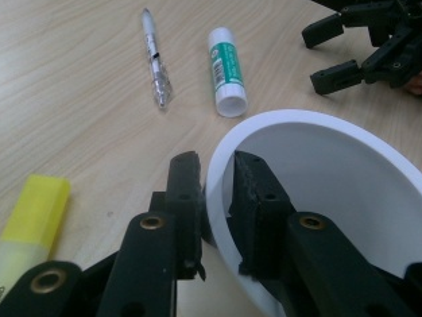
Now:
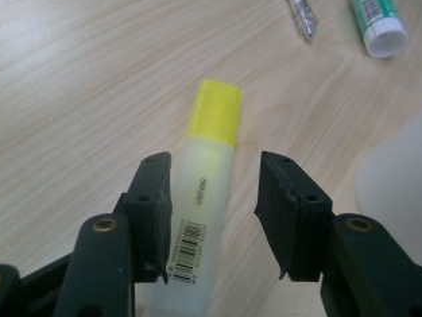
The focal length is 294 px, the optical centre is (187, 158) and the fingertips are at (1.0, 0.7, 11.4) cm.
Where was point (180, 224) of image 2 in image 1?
out of view
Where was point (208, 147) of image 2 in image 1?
[17, 250]
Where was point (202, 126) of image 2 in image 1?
[17, 228]
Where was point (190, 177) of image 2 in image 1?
out of view
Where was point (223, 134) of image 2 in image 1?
[36, 232]
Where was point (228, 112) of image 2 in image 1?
[48, 208]
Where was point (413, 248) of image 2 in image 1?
out of view
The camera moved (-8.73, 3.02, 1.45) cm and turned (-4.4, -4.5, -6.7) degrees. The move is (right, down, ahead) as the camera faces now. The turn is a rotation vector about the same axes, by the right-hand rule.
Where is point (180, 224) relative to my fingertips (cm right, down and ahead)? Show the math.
Match in image 1: out of view, so can't triangulate
Depth by eye ≈ 12.0 cm
Right of the camera = (x - centre x) · depth / focal length = (180 - 187) · 12.0 / 294 = -0.3 cm
Down from the camera = (y - centre y) · depth / focal length = (224 - 158) · 12.0 / 294 = 2.7 cm
Offset = (right, down, depth) - fingertips = (-0.3, 2.7, 12.0) - (1.0, 0.7, 11.4) = (-1.3, 2.0, 0.6) cm
Between the fingers? no
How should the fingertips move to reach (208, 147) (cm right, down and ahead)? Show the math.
Match in image 1: (17, 250)
Lens distortion: small
Corrected for the turn = (17, 250) rotated by (4.4, 4.5, 6.7) degrees = (42, 205)
Shift in x = 42 - 208 = -166 px
Pixels from centre = 42 - 187 = -145 px
Depth = (focal length · move right - pixels from centre · move ahead) / shift = (294 · (-8.73) - (-145) · 1.45) / (-166) = (-2566.62 - (-210.25)) / (-166) = -2356.37 / (-166) = 14.2 cm
Right of the camera = (x - centre x) · depth / focal length = (208 - 187) · 14.2 / 294 = 1.0 cm
Down from the camera = (y - centre y) · depth / focal length = (147 - 158) · 14.2 / 294 = -0.5 cm
Offset = (right, down, depth) - fingertips = (1.0, -0.5, 14.2) - (1.0, 0.7, 11.4) = (0.0, -1.2, 2.8) cm
Between the fingers? no
